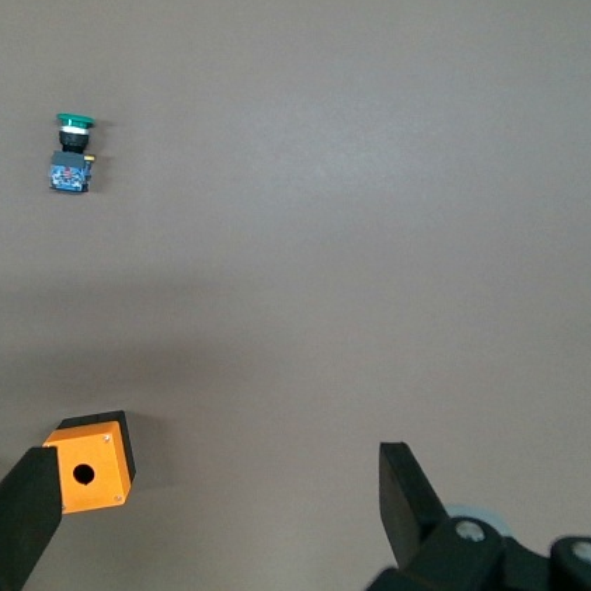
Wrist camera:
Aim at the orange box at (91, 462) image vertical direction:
down
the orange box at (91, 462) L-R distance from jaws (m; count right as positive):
-0.152
